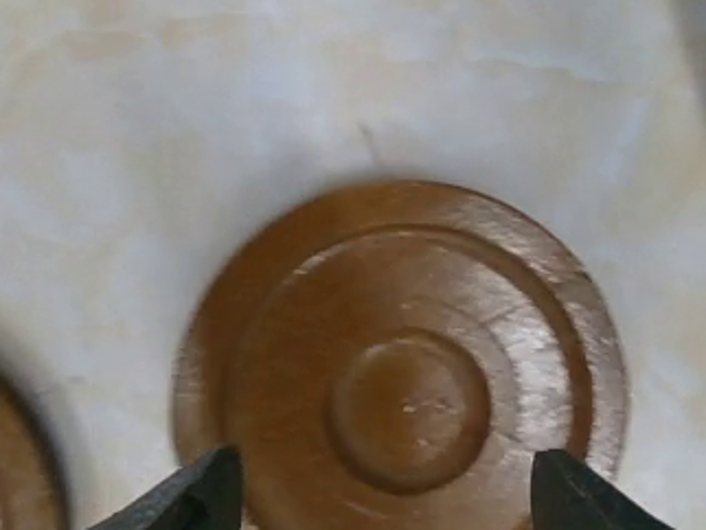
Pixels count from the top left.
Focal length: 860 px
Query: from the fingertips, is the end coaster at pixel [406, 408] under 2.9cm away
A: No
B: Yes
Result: A
